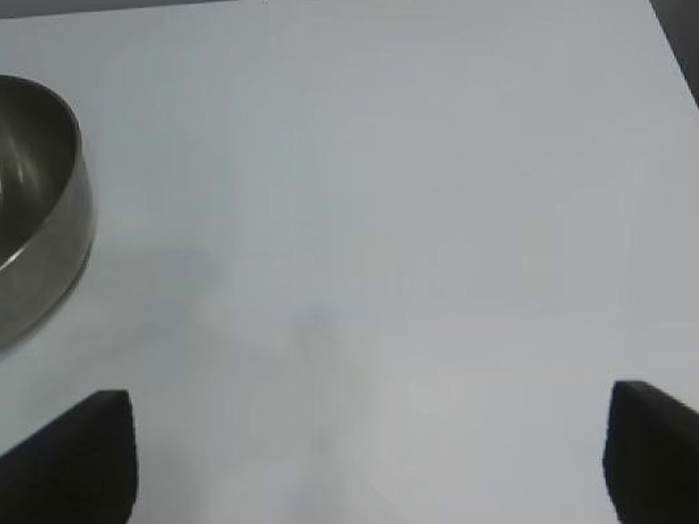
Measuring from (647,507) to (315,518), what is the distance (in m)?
0.22

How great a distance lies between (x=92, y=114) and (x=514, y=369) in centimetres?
35.2

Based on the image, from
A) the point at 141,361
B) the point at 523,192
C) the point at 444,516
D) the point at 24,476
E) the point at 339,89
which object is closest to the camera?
the point at 24,476

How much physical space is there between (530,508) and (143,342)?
0.697 ft

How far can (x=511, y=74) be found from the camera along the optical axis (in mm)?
507

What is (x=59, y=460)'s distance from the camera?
0.10m

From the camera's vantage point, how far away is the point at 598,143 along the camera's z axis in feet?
1.48

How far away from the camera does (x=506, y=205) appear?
421mm

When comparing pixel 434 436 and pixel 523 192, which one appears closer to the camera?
pixel 434 436

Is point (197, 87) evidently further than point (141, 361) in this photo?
Yes

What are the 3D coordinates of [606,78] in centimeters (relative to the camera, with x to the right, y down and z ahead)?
(18.9, -13.5, 49.6)

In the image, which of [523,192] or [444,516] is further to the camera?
[523,192]

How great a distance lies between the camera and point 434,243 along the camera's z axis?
1.321 ft

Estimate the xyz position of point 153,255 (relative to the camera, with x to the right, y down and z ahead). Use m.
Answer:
(-0.117, -0.004, 0.406)

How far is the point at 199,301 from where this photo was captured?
382mm

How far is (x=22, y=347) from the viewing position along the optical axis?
36.6 centimetres

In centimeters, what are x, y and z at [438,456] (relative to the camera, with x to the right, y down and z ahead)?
(4.2, 9.1, 31.6)

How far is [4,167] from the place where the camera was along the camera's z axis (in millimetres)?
445

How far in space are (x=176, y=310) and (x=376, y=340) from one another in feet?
0.37

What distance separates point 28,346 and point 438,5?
41.6 cm

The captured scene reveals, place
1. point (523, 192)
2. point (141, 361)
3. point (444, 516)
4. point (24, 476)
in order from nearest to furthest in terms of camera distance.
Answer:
point (24, 476), point (444, 516), point (141, 361), point (523, 192)

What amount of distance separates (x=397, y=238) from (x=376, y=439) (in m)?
0.13

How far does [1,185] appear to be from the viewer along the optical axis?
0.45 m
